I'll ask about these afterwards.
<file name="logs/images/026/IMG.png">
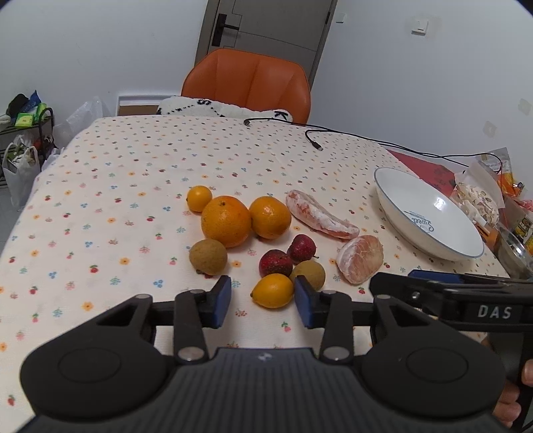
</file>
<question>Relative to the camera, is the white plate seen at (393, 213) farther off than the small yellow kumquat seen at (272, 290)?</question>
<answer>Yes.</answer>
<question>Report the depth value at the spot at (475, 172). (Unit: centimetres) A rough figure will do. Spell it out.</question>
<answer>Forty-one centimetres.</answer>
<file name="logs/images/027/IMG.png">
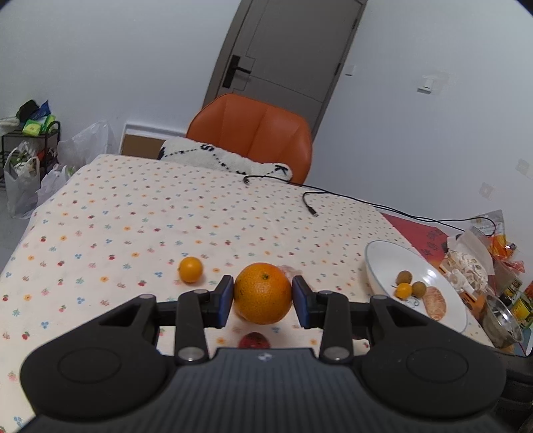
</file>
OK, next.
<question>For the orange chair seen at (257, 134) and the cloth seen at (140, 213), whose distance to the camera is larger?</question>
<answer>The orange chair.</answer>
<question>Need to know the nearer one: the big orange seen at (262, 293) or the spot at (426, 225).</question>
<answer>The big orange seen at (262, 293).</answer>
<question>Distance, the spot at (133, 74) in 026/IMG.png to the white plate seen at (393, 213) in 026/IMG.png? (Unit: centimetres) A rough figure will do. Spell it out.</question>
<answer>One hundred sixty-five centimetres.</answer>
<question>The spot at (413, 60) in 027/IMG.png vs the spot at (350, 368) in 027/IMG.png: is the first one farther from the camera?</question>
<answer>Yes.</answer>
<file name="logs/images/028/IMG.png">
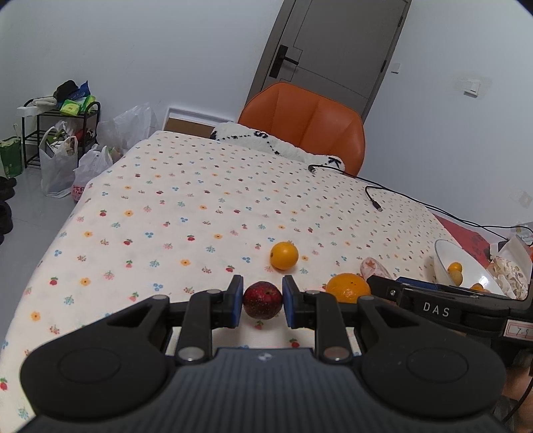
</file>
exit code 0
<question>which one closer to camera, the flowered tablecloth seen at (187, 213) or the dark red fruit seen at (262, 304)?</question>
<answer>The dark red fruit.</answer>
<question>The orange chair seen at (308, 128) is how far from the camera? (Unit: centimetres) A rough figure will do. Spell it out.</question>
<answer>Eighty-nine centimetres.</answer>
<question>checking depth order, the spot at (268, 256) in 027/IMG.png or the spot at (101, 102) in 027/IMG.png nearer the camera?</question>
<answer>The spot at (268, 256) in 027/IMG.png.</answer>
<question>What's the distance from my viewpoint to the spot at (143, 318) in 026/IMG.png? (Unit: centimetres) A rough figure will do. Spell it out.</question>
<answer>Eight centimetres.</answer>
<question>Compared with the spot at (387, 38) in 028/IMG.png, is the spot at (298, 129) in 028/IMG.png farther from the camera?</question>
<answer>No.</answer>
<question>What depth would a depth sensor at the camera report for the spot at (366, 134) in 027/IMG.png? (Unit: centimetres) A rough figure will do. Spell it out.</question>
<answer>One hundred thirty-three centimetres.</answer>
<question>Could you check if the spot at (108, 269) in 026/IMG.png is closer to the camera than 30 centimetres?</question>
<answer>Yes.</answer>
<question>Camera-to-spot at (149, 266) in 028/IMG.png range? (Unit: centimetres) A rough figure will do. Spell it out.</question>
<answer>Seventeen centimetres.</answer>
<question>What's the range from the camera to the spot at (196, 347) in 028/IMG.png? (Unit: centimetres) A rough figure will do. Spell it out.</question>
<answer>Six centimetres.</answer>
